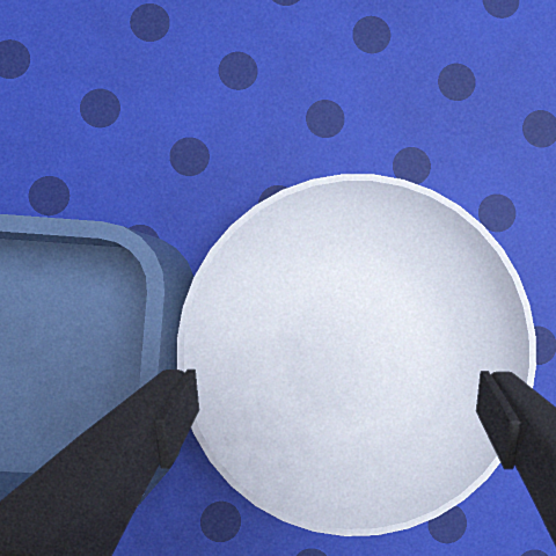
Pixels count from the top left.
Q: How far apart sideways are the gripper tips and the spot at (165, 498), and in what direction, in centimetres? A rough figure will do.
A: 9 cm left
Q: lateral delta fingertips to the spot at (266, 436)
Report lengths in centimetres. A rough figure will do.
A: 3 cm left
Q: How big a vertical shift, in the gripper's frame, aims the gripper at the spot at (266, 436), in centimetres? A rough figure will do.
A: 7 cm down
